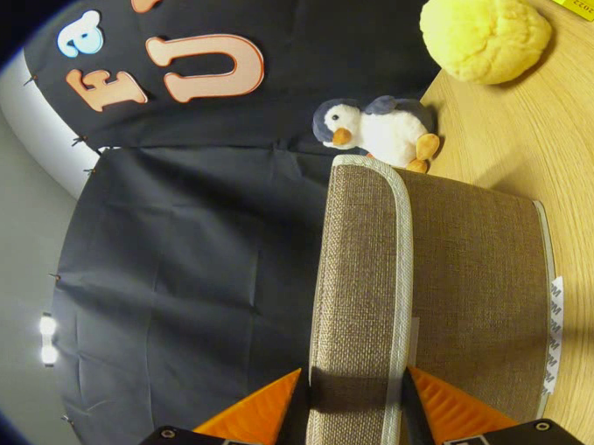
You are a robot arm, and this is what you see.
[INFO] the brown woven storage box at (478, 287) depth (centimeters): 15.5
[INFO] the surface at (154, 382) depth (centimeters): 82.7
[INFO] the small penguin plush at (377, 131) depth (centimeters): 44.7
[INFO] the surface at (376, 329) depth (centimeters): 12.5
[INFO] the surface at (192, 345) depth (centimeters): 87.1
